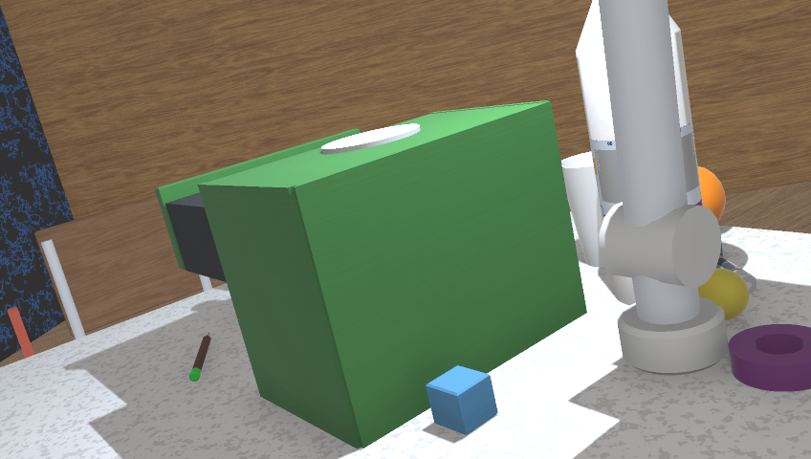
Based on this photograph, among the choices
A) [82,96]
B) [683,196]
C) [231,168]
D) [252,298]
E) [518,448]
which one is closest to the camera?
[518,448]

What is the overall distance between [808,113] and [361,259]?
3788mm

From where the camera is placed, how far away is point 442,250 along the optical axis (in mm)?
566

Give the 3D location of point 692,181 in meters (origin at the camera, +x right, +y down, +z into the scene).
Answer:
(0.248, -0.042, 0.633)

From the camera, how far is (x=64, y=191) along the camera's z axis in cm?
452.2

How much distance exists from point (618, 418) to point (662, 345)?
2.66 inches

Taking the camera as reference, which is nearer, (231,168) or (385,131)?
(385,131)

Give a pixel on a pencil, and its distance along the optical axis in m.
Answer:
[200,359], 0.758 m

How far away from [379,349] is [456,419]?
74 millimetres

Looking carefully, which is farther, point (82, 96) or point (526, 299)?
point (82, 96)

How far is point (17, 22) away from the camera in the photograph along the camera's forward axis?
4262mm

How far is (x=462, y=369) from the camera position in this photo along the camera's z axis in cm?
54.4

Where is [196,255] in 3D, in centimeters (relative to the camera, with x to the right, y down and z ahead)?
(-20.1, 2.5, 70.5)

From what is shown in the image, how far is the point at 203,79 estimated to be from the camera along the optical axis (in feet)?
13.655

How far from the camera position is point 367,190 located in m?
0.521

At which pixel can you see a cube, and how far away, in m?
(462,399), 0.512 m

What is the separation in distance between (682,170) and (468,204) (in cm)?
16.0

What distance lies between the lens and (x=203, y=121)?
4233 mm

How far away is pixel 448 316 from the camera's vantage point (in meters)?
0.574
